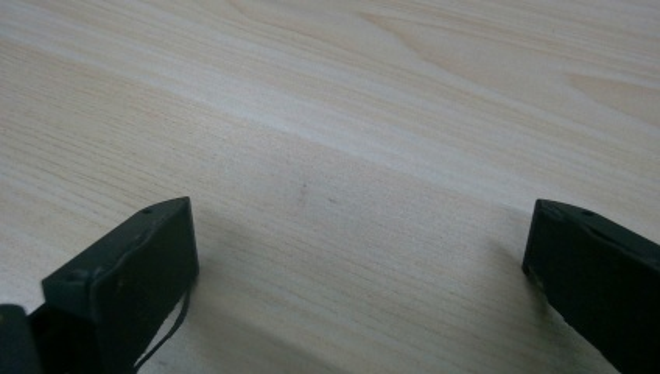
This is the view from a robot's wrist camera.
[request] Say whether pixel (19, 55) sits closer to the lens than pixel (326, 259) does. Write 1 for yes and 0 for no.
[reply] 0
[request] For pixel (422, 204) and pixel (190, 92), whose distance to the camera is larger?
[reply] pixel (190, 92)
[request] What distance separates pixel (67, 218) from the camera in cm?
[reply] 10.6
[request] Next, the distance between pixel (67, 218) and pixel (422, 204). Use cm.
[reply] 11.4
